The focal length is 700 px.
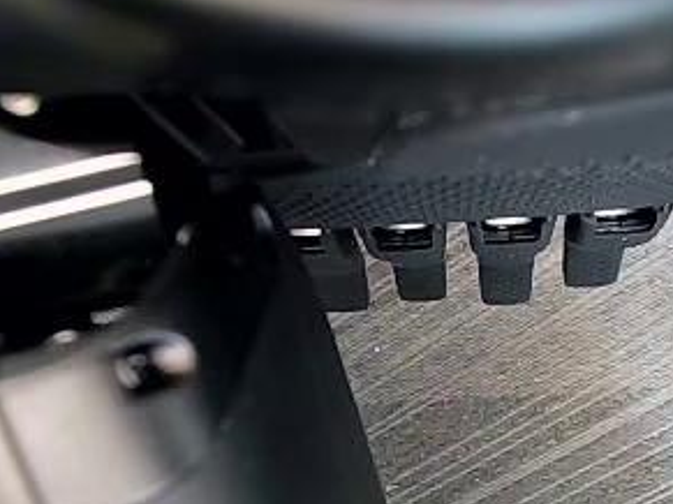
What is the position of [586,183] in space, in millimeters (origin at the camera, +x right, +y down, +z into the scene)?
(25, -7, 70)

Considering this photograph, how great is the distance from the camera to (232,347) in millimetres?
52

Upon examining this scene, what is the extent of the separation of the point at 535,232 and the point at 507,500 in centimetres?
52.9

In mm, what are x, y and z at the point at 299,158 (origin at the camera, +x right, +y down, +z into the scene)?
(-3, -8, 66)

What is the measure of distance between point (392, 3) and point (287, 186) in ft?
0.09

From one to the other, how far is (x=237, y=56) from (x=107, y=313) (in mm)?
21

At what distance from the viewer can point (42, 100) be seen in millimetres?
58

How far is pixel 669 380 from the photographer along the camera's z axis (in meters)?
0.52

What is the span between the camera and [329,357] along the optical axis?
2.91 inches

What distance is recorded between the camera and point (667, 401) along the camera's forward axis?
0.52 m

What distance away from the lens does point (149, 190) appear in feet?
0.18

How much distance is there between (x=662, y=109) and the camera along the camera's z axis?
5.4cm

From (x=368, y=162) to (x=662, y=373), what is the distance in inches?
20.94

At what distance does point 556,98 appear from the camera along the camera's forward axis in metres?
0.05

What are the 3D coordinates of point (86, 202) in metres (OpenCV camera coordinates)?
(-0.018, -0.003, 0.056)

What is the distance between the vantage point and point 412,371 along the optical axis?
1.914 ft

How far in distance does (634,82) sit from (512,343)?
0.52m

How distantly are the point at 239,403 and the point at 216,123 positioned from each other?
0.92 inches
